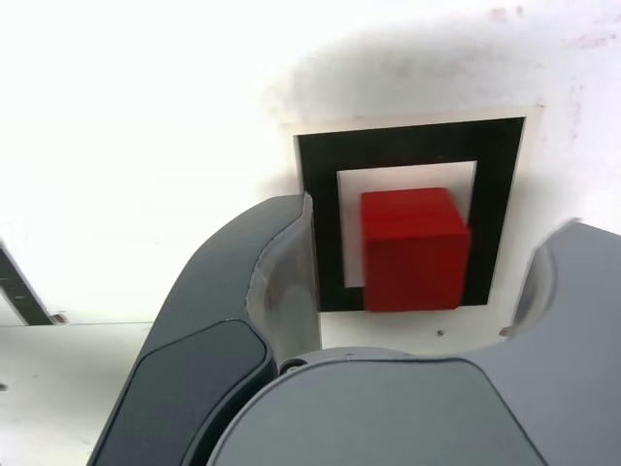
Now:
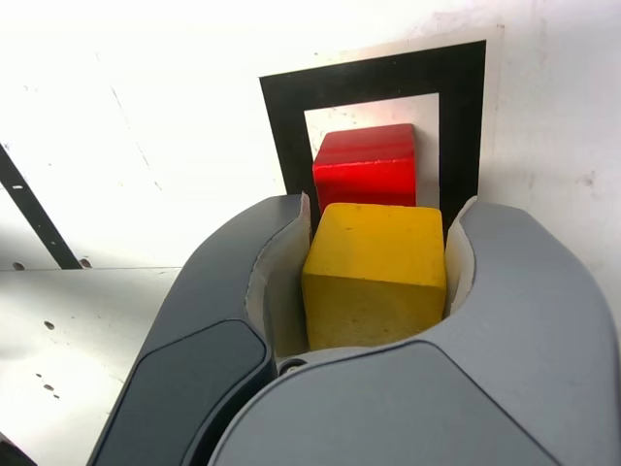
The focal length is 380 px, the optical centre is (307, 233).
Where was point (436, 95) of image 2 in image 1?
[473, 163]
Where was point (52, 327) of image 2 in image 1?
[5, 388]
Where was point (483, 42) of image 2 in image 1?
[522, 118]
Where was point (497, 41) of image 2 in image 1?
[535, 118]
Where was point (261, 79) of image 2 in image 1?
[297, 137]
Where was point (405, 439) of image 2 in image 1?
out of view
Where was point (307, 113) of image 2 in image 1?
[340, 173]
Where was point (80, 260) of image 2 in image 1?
[52, 316]
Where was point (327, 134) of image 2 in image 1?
[363, 194]
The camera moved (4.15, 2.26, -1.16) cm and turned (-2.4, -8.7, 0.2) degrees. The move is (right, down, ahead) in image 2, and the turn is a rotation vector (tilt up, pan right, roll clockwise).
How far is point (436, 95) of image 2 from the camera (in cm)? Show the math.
Same point in image 1: (473, 163)
Lens distortion: small
Corrected for the turn = (473, 163) rotated by (2.4, 8.7, -0.2) degrees = (549, 139)
Parallax in x = 549 - 436 = 113 px
Pixels from centre = 549 - 307 = 242 px
Depth = (focal length × move right - pixels from centre × move ahead) / parallax = (380 × 4.15 - 242 × (-1.16)) / 113 = (1577 - (-280.72)) / 113 = 1857.72 / 113 = 16.4 cm
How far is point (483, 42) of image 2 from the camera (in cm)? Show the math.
Same point in image 1: (522, 118)
Lens distortion: small
Corrected for the turn = (522, 118) rotated by (2.4, 8.7, -0.2) degrees = (610, 86)
Parallax in x = 610 - 483 = 127 px
Pixels from centre = 610 - 307 = 303 px
Depth = (focal length × move right - pixels from centre × move ahead) / parallax = (380 × 4.15 - 303 × (-1.16)) / 127 = (1577 - (-351.48)) / 127 = 1928.48 / 127 = 15.2 cm
